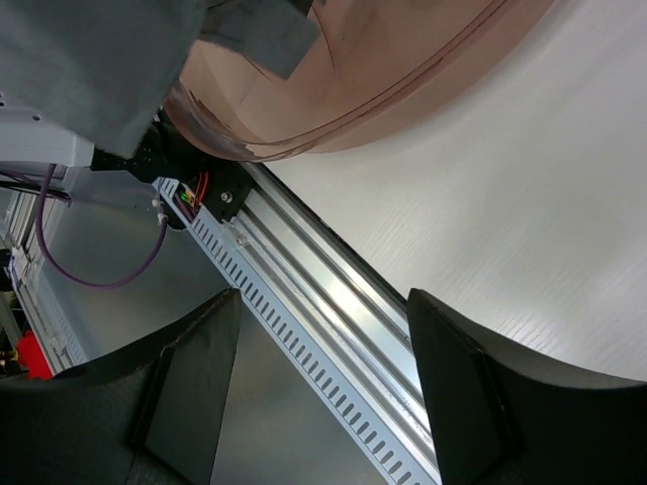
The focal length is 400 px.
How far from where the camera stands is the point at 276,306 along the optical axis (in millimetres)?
442

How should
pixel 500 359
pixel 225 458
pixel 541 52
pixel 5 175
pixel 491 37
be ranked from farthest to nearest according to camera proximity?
pixel 5 175 > pixel 225 458 > pixel 541 52 > pixel 491 37 > pixel 500 359

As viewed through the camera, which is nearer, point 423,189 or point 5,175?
point 423,189

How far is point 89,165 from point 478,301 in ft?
1.257

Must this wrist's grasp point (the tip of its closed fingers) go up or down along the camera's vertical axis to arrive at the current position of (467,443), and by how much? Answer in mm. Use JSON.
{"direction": "down", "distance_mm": 25}

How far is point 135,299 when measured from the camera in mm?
591

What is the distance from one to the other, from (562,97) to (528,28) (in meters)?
0.059

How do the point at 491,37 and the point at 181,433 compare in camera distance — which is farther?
the point at 491,37

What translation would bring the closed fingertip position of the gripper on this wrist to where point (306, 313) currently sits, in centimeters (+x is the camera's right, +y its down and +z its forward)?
(-2.0, 5.1, 27.1)

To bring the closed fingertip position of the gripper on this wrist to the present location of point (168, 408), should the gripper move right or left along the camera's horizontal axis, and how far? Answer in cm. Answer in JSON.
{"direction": "left", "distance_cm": 3.2}

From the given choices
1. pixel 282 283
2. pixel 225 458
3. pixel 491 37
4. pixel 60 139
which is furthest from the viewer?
pixel 225 458

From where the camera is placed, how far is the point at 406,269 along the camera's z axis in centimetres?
36.2

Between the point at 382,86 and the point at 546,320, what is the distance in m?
0.245

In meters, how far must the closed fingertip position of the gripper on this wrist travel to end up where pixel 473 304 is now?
0.222

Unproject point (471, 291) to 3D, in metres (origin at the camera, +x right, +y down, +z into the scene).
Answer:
(0.121, 0.037, 0.331)

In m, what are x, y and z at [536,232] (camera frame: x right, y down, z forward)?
(0.162, -0.011, 0.306)

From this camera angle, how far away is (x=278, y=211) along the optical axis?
44.3 centimetres

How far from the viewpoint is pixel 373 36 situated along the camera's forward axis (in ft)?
1.228

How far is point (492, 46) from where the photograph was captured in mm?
261

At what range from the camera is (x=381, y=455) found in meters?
0.373

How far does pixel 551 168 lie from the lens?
301 millimetres

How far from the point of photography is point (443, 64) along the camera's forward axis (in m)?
0.241

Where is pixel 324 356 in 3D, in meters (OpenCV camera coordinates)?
(-0.004, 0.113, 0.408)

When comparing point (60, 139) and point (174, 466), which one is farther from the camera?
point (60, 139)

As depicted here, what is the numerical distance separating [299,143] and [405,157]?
0.383ft

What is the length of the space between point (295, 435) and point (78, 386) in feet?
1.346

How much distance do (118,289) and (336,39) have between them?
1.600ft
